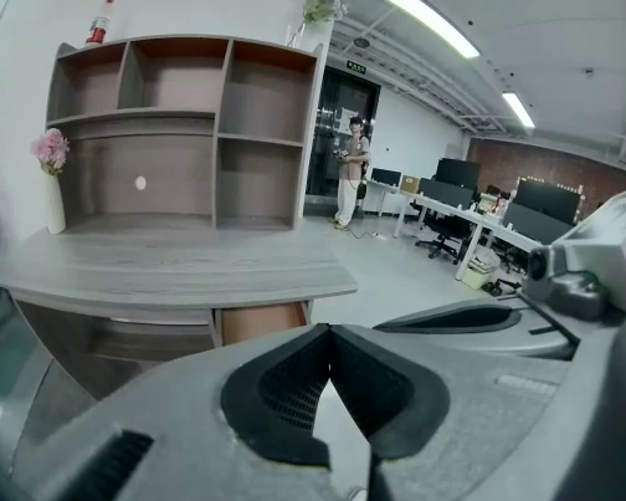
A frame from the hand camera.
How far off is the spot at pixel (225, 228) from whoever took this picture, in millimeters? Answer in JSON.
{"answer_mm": 550}
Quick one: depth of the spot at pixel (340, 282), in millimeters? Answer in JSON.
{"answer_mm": 392}
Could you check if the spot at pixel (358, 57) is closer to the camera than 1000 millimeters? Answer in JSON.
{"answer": false}
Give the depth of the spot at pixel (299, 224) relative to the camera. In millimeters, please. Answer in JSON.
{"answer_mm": 673}
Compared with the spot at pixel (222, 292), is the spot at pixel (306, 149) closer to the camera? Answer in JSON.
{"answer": false}
